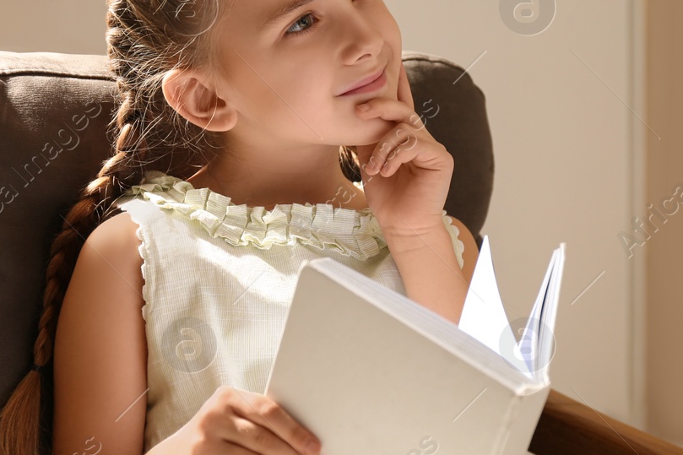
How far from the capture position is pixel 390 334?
660 millimetres

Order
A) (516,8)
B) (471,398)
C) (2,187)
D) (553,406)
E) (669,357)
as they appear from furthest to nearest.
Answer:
1. (669,357)
2. (516,8)
3. (553,406)
4. (2,187)
5. (471,398)

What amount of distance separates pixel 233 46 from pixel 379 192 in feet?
0.68

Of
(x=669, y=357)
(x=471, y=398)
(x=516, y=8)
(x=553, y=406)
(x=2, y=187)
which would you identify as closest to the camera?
(x=471, y=398)

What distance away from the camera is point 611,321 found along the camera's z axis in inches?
81.7

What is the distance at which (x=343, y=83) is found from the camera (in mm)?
956

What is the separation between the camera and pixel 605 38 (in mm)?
1960

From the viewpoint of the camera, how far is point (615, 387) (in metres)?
2.11

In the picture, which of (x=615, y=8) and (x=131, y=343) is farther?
(x=615, y=8)

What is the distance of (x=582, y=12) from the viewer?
74.8 inches

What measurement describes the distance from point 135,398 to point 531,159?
3.52ft

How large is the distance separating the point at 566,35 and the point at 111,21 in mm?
1059

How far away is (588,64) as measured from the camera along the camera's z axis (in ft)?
6.36

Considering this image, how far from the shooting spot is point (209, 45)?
98 centimetres

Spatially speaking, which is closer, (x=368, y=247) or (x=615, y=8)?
(x=368, y=247)

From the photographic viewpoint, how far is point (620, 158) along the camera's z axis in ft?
6.73

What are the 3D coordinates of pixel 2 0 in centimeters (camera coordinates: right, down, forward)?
(-37, -25, 119)

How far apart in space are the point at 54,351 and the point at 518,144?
107cm

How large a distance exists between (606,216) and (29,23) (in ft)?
3.88

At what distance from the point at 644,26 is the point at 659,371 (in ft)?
2.16

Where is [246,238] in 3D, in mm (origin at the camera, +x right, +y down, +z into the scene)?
(-86, 10, 1007)

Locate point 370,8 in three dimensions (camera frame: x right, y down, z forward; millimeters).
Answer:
(26, -200, 996)

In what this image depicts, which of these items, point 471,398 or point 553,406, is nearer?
point 471,398
